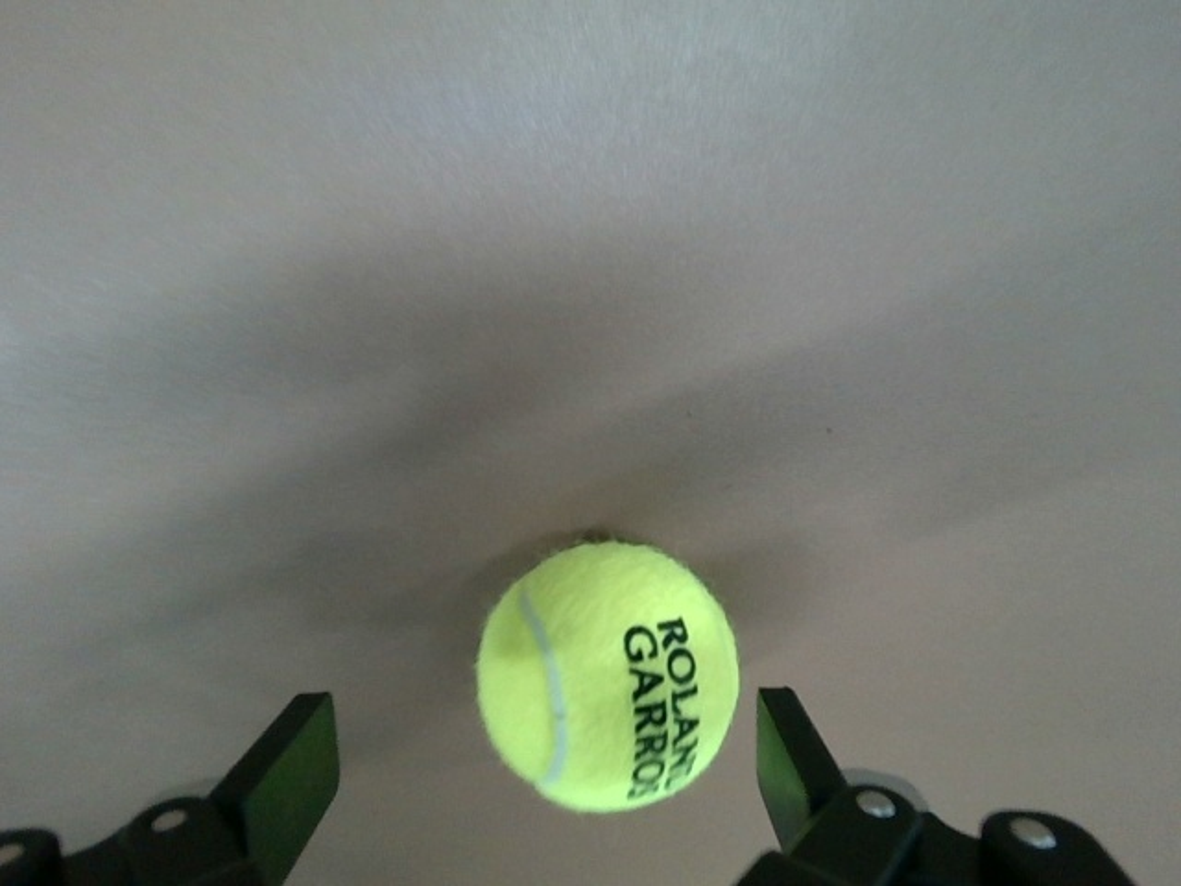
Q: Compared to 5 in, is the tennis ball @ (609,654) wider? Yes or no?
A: no
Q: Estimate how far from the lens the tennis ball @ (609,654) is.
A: approx. 17.0 cm
